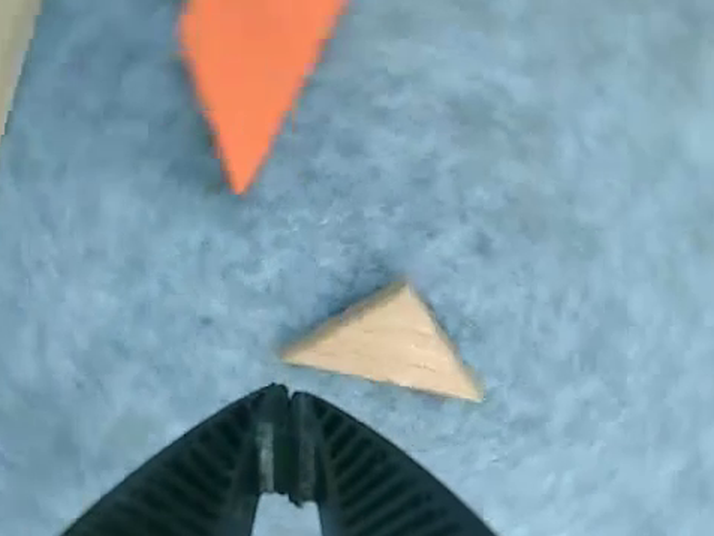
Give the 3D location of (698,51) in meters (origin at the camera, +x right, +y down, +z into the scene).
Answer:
(0.073, -0.046, 0.148)

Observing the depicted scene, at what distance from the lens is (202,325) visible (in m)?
0.16

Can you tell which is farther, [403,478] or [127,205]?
[127,205]

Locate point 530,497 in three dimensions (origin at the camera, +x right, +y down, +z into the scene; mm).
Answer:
(45, 60, 178)

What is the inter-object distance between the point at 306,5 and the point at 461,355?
8.7 centimetres

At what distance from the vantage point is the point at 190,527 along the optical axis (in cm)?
8.8

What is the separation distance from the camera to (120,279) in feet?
0.51

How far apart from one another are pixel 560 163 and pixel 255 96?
6.9 cm

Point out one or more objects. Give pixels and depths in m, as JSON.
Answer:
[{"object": "orange parallelogram", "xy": [262, 32], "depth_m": 0.131}]

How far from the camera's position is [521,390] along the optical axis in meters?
0.17

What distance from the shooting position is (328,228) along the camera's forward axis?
15.4 cm

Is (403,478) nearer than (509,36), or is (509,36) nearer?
(403,478)

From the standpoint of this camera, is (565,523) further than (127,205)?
Yes

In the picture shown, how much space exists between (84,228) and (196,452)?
2.79 inches

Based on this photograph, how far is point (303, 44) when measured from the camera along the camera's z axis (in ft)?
0.43

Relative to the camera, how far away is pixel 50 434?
0.539 ft

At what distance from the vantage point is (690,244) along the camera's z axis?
0.527ft

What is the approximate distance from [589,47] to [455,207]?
0.04 m
